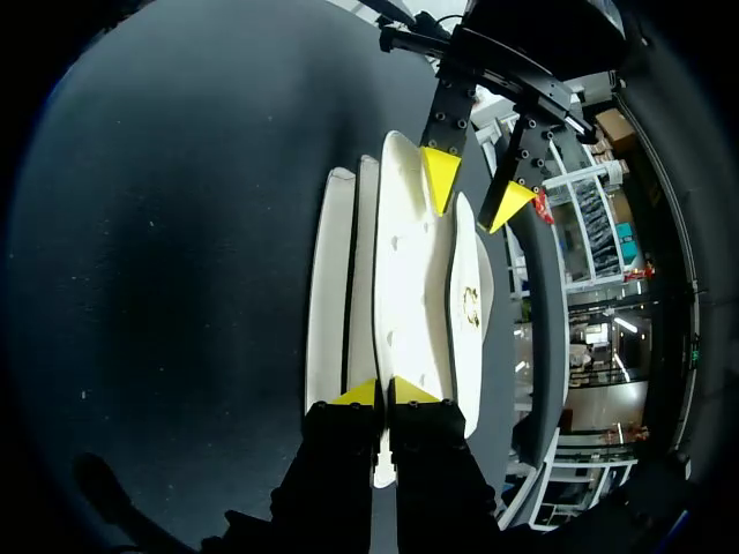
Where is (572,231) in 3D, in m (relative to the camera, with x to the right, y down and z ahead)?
(2.502, -0.734, 2.475)

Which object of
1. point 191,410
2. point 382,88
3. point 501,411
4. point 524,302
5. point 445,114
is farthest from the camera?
point 524,302

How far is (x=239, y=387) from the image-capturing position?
0.348 ft

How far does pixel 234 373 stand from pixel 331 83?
26.9 centimetres

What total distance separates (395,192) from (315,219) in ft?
0.20

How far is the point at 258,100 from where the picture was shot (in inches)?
5.08

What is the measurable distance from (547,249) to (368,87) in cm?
109.6

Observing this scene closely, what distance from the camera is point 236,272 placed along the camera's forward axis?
116 millimetres

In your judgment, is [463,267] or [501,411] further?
[501,411]

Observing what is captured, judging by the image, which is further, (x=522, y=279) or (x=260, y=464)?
(x=522, y=279)

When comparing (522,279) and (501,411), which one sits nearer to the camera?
(501,411)

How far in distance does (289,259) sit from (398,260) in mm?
67

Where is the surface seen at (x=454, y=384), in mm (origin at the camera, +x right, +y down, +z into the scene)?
(43, 60, 137)

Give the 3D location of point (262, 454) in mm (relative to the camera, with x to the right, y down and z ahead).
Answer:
(-69, 96, 104)

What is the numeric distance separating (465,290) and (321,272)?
9.4cm

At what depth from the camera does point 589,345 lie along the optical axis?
3.26m

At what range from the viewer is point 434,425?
72 mm

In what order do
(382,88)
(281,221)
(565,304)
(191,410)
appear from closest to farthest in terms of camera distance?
(191,410) → (281,221) → (382,88) → (565,304)

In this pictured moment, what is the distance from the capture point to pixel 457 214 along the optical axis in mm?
166

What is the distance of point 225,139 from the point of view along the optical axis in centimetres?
11.3

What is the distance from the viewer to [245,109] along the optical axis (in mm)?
122

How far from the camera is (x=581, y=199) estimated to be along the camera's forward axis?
1.85 meters

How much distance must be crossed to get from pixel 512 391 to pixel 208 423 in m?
0.46
